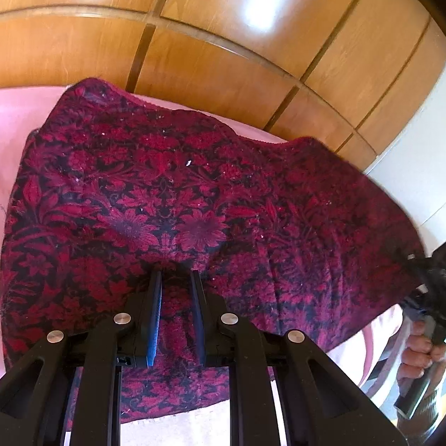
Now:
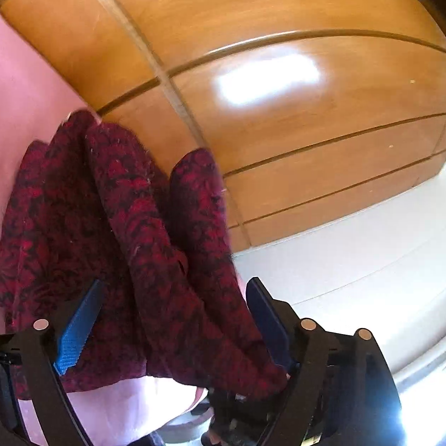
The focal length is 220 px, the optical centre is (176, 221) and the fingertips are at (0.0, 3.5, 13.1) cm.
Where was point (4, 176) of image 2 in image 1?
[3, 185]
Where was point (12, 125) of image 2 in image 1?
[6, 143]
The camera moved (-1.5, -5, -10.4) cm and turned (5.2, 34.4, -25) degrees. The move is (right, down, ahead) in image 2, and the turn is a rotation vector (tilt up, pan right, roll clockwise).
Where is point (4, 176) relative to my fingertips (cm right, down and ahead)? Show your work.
Same point in image 1: (3, 185)
Lens distortion: too large to triangulate
Depth by eye: about 14.8 cm
Right of the camera: about -15.4 cm
Down from the camera: about -4.0 cm
From the fingertips = (right, down, depth) - fingertips = (-15.4, -4.0, 14.8) - (0.0, 3.5, 13.1) = (-15.4, -7.5, 1.7) cm
Would closing now pinch that exact spot? no
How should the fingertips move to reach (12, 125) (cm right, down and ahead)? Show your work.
Same point in image 1: (6, 143)
Lens distortion: large, but it has little effect on this depth
Corrected for the turn = (6, 143) rotated by (-5.2, -34.4, 25) degrees = (-274, -89)
Disparity in x = -274 - 12 = -286 px
Pixels from centre = -274 - 176 = -450 px
Depth = (focal length * move right - pixels from centre * move ahead) / disparity = (220 * (-1.5) - (-450) * (-10.4)) / (-286) = (-330 - 4680) / (-286) = -5010 / (-286) = 17.5 cm
Right of the camera: about -18.2 cm
Down from the camera: about -10.6 cm
From the fingertips = (right, down, depth) - fingertips = (-18.2, -10.6, 17.5) - (0.0, 3.5, 13.1) = (-18.2, -14.1, 4.4) cm
Would closing now pinch that exact spot? no
